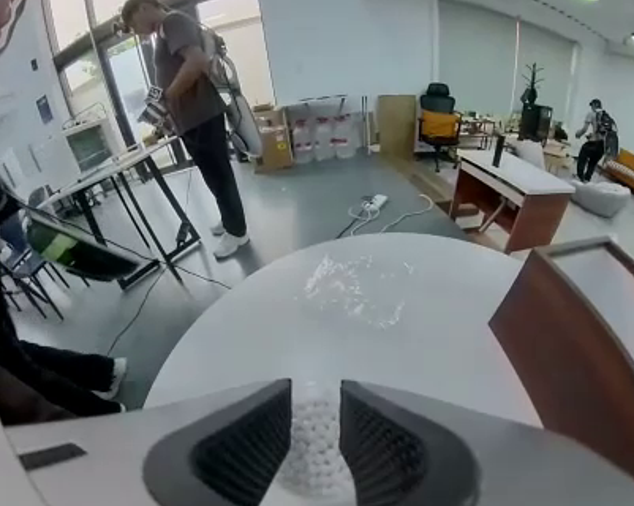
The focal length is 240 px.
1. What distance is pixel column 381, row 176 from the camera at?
2.47 meters
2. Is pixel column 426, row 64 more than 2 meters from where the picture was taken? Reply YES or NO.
YES
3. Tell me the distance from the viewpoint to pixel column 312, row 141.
3.09 meters
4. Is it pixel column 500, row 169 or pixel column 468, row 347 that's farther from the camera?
pixel column 500, row 169
